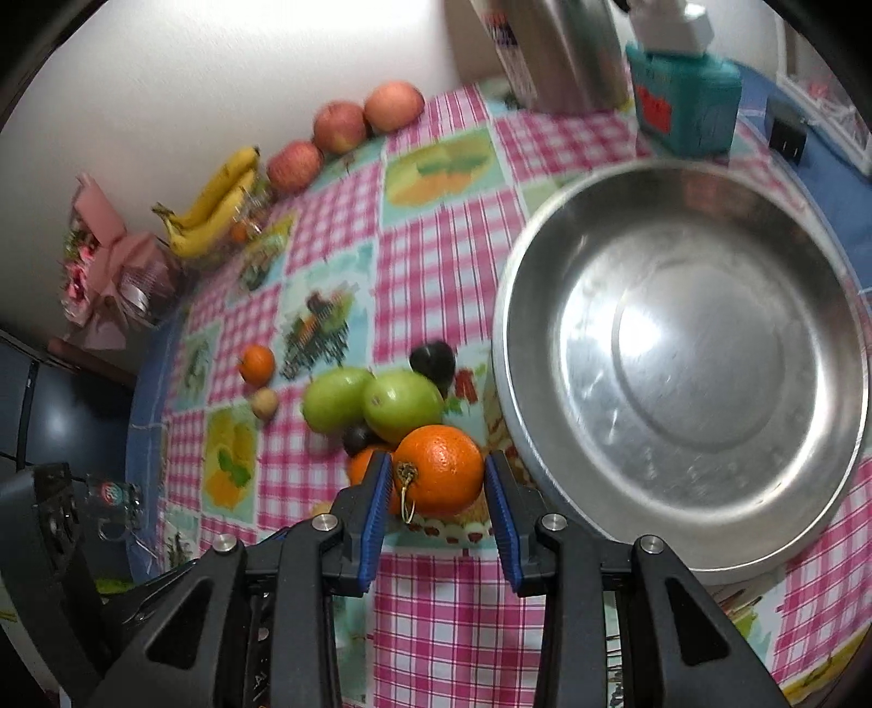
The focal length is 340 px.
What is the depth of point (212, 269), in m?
0.43
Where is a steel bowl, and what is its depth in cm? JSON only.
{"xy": [682, 377], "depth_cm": 14.2}
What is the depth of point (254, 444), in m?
0.27
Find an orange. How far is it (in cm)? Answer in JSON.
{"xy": [440, 461], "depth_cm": 11.1}
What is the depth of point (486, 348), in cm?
19.7
